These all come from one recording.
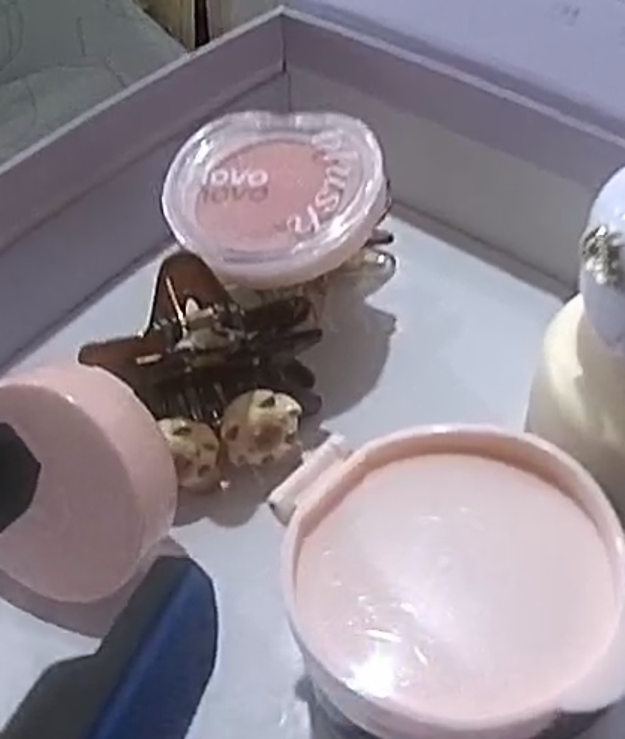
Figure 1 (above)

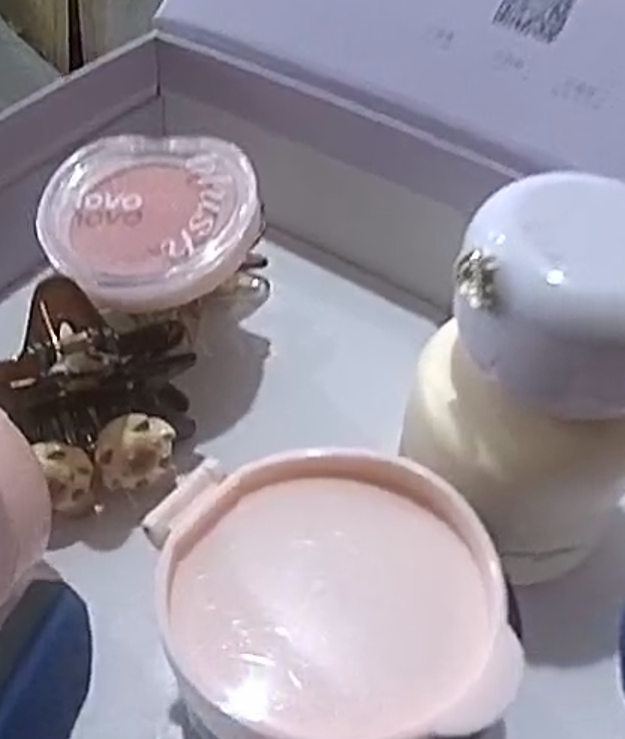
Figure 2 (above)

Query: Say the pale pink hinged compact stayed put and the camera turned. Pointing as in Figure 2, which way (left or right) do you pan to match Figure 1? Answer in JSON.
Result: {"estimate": "left"}
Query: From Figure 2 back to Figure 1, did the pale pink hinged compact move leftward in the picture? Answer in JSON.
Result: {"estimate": "no"}
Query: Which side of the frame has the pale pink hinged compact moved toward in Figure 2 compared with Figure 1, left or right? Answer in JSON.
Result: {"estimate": "left"}
